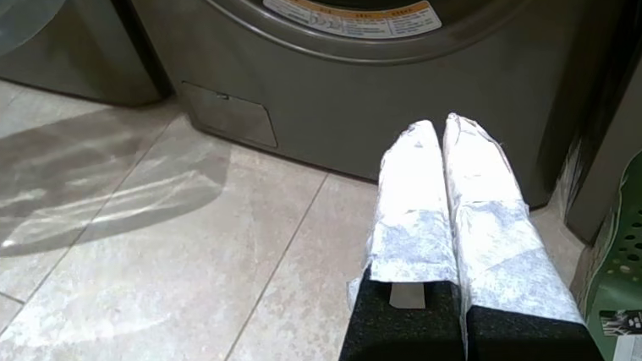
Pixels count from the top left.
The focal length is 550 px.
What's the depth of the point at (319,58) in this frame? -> ~29.6 inches.
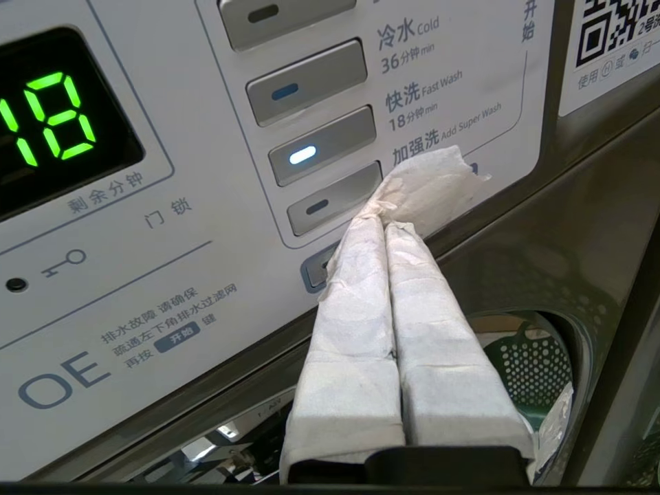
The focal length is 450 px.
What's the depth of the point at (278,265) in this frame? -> ~4.5 inches.
